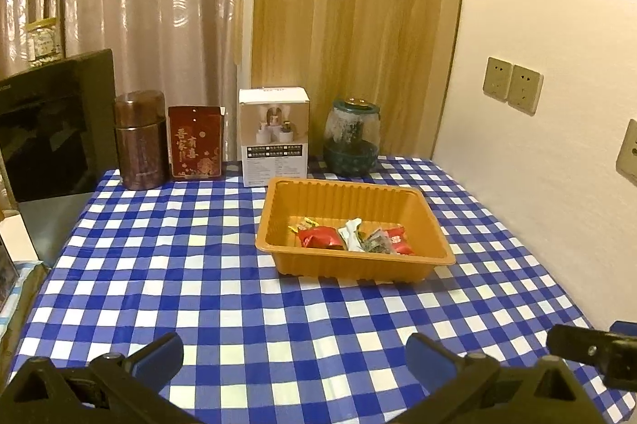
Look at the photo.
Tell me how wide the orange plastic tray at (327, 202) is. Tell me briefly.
In reality, the orange plastic tray at (327, 202) is 272 mm wide.
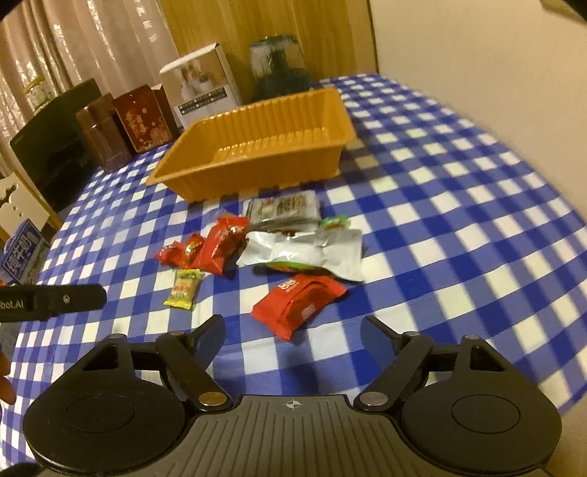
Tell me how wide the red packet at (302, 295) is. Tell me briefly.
In reality, the red packet at (302, 295) is 35 mm wide.
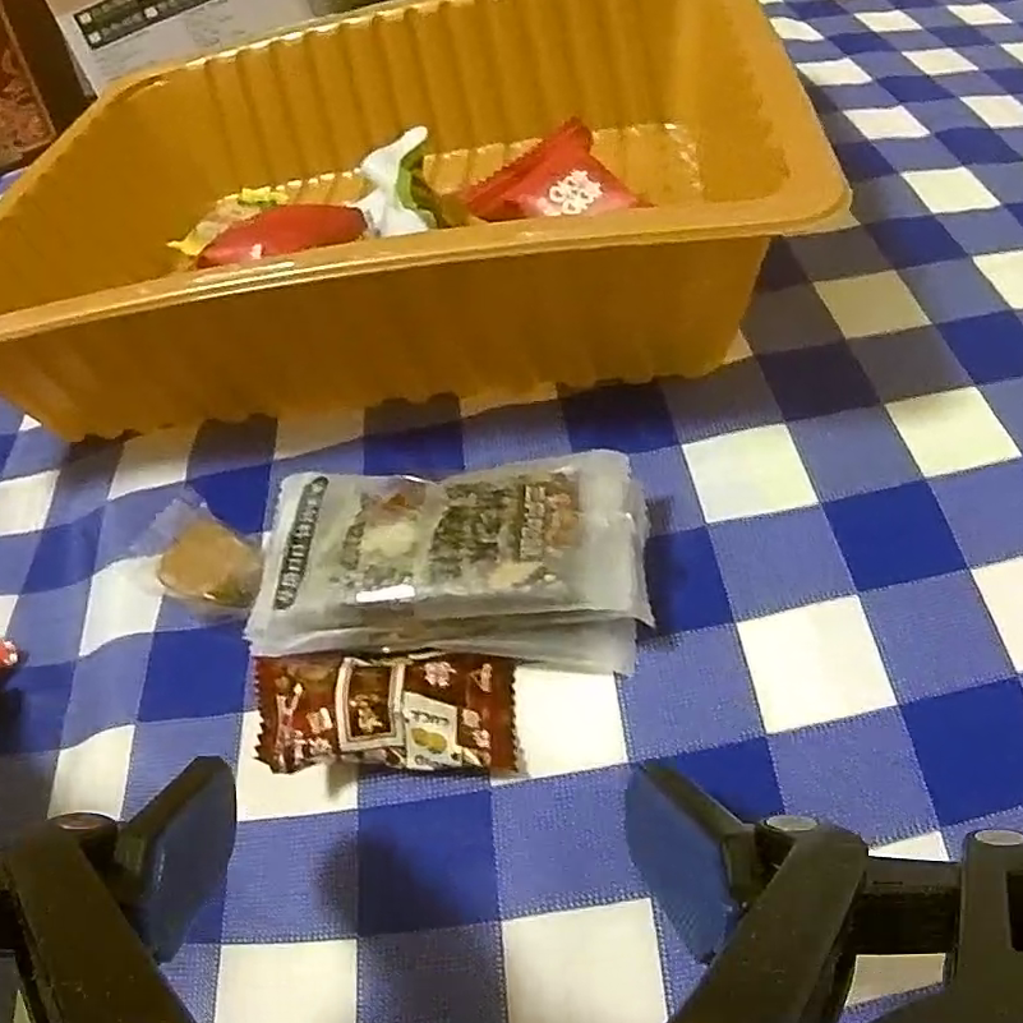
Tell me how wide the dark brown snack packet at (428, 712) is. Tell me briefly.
In reality, the dark brown snack packet at (428, 712) is 23 mm wide.
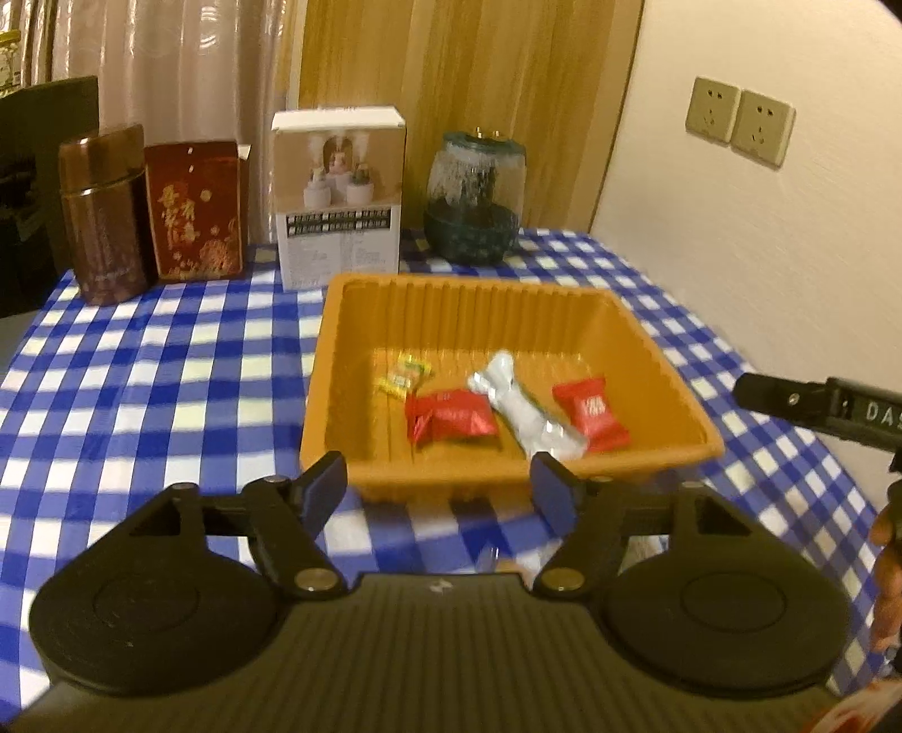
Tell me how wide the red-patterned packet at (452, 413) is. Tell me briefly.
In reality, the red-patterned packet at (452, 413) is 36 mm wide.
